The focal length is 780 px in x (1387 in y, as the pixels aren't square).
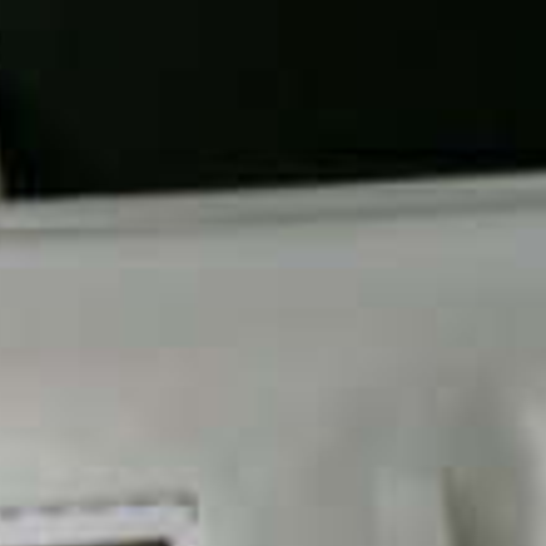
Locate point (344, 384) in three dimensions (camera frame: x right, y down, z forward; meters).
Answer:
(0.010, 0.009, 0.112)

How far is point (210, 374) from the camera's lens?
0.370 feet

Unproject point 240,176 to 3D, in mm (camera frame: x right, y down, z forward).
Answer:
(-6, -10, 148)

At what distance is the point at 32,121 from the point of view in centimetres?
14.8

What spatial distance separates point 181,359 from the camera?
113 millimetres

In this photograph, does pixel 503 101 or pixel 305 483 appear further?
pixel 503 101

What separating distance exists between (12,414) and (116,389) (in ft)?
0.048

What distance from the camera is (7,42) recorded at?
0.147m

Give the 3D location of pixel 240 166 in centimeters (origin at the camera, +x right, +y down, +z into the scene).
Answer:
(-0.6, -1.1, 14.8)

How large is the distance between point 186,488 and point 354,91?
0.054m

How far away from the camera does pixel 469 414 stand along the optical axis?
0.111 metres

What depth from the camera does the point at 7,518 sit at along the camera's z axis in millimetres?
119

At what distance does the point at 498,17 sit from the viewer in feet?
0.462

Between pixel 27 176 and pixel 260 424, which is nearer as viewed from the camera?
pixel 260 424

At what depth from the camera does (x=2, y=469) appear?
4.62 inches

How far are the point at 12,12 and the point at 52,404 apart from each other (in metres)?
0.050

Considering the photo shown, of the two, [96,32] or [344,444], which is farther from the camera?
[96,32]

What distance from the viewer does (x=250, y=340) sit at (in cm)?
11.2
